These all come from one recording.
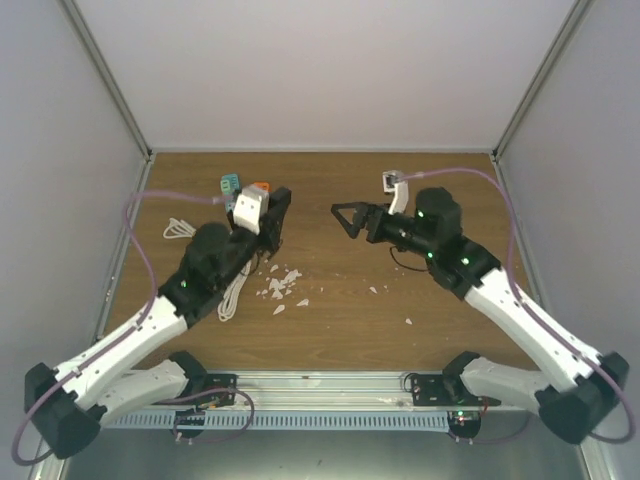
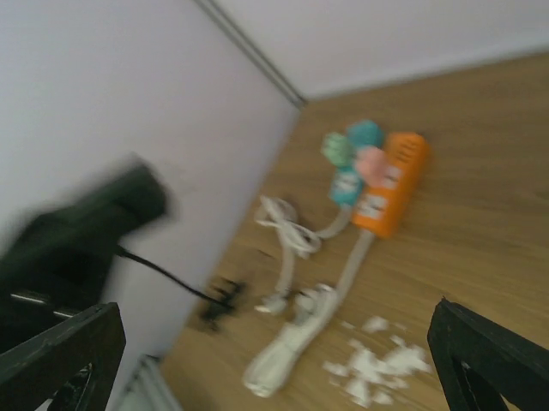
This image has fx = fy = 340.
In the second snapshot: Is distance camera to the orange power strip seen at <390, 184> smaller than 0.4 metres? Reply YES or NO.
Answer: NO
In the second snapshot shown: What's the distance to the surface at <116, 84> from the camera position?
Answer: ~0.637 metres
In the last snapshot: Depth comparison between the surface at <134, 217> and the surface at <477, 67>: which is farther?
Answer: The surface at <477, 67>
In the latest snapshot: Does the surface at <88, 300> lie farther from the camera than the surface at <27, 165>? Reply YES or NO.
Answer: NO
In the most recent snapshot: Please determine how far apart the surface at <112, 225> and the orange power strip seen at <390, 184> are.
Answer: ~0.391 metres
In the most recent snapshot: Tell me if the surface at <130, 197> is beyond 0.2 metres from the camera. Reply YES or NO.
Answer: NO
